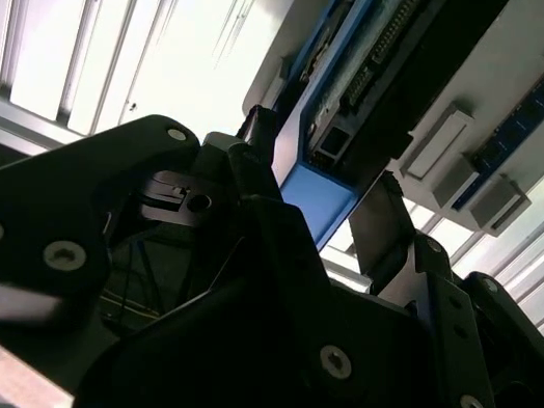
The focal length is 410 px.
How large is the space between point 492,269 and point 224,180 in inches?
12.43

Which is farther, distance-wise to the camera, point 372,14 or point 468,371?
point 372,14

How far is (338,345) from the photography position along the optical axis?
6.7 cm

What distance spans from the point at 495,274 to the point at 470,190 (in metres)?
0.123

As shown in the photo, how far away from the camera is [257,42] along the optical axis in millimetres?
254

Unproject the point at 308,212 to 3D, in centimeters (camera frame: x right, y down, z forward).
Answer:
(1.1, 0.2, 12.8)

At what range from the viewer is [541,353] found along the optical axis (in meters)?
0.093

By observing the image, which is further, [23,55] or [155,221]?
[23,55]

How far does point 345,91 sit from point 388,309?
0.060 meters

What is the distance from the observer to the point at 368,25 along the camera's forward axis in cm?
12.0

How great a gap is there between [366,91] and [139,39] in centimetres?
19.9

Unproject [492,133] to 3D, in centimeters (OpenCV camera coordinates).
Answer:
(14.8, -4.7, 26.7)

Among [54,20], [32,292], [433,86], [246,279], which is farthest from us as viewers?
[54,20]

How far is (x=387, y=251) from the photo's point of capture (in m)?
0.124

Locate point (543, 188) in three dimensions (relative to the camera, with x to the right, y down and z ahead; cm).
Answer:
(20.4, -1.1, 29.7)

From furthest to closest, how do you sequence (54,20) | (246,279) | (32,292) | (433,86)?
(54,20) > (433,86) > (246,279) > (32,292)

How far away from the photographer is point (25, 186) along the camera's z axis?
0.234ft

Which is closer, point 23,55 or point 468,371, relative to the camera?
point 468,371

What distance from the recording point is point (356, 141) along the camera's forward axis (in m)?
0.118

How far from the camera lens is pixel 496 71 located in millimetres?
244

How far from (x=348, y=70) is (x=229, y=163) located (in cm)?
4.7

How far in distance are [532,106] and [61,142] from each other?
0.320m

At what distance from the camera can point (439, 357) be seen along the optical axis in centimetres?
7.6
